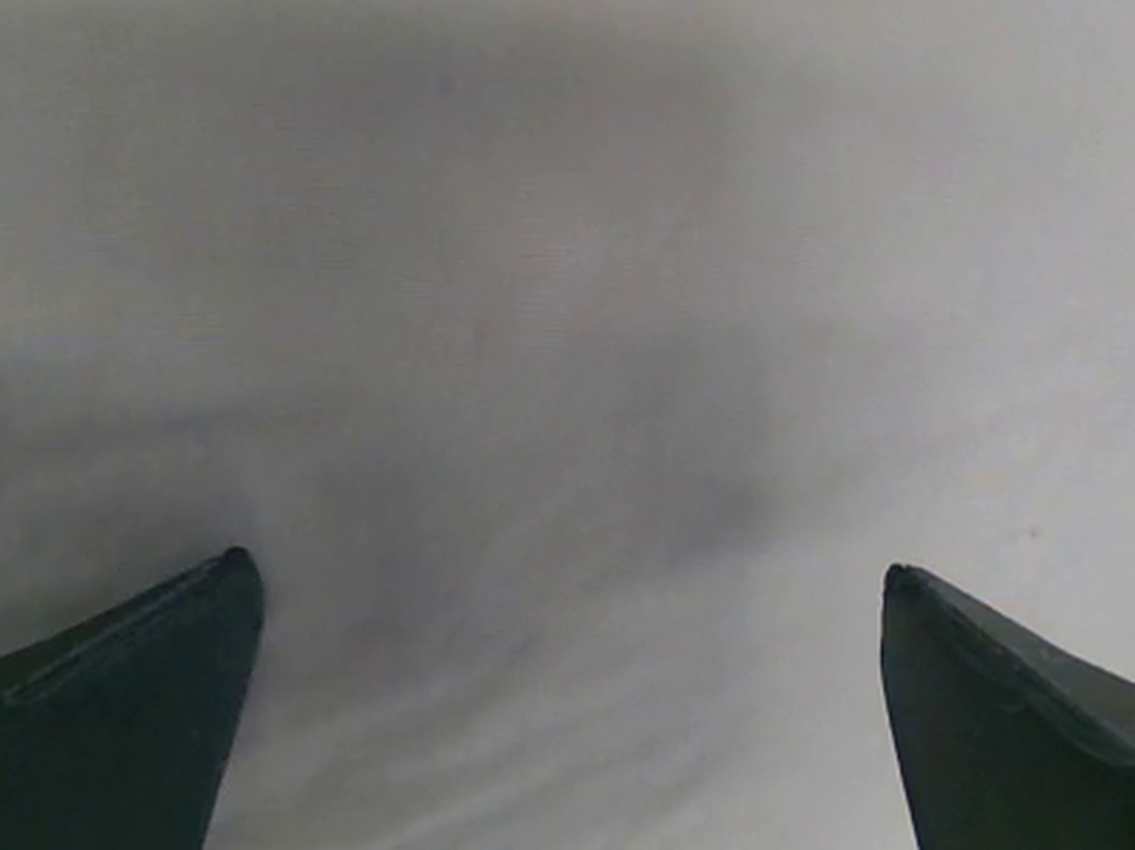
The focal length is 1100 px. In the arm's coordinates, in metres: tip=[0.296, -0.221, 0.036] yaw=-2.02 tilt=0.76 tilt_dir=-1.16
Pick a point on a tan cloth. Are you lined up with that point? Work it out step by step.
Tan cloth: pixel (599, 216)
Spot straight below the gripper: (486, 525)
Offset right in the image ~ 0.019 m
Offset up in the image ~ 0.046 m
Image right, in the arm's axes = (cos(yaw), sin(yaw)) = (cos(-2.02), sin(-2.02)) = (-0.434, -0.901)
Image up, in the arm's axes = (-sin(yaw), cos(yaw)) = (0.901, -0.434)
Move = offset right * image right + offset up * image up = 0.019 * (-0.434, -0.901) + 0.046 * (0.901, -0.434) = (0.033, -0.037) m
New position = tip + move = (0.296, -0.221) + (0.033, -0.037) = (0.329, -0.258) m
Length of the move = sqrt(0.033**2 + (-0.037)**2) = 0.050 m
Lined up (within 0.02 m)? 0.050 >= 0.02, so no
